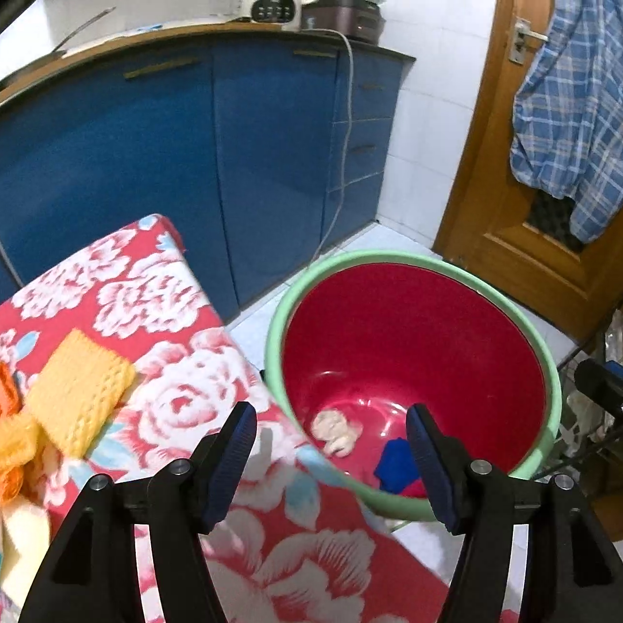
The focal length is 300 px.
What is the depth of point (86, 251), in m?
0.248
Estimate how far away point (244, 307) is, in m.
0.886
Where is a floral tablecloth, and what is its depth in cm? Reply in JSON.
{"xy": [186, 366], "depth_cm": 17.6}
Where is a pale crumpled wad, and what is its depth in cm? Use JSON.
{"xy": [335, 429], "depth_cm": 39.8}
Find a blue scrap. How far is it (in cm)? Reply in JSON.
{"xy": [393, 463], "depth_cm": 36.2}
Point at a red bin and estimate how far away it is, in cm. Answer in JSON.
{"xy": [413, 338], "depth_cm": 36.0}
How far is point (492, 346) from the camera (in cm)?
28.8
